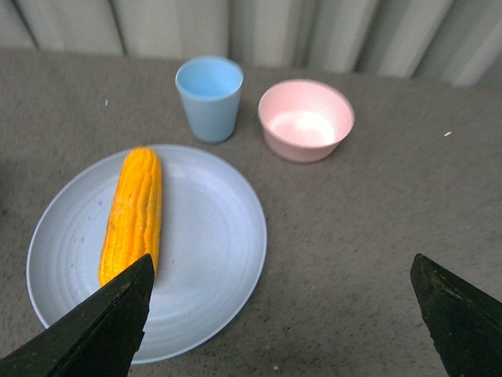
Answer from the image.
Figure out whether the blue cup at (208,80) lies left or right of the hand.
Answer:
Left, I think.
how far is the pink bowl at (306,115) off the gripper centerline, left or right (cm)?
Answer:
Roughly 6.8 cm right for the pink bowl at (306,115).
Sideways adjustment for the corn at (133,228) (cm)?
Answer:
For the corn at (133,228): 11.6 cm left.
By how much, and which way, is the plate at (213,237) off to the side of the gripper (cm)?
Answer:
Just about 4.9 cm left.
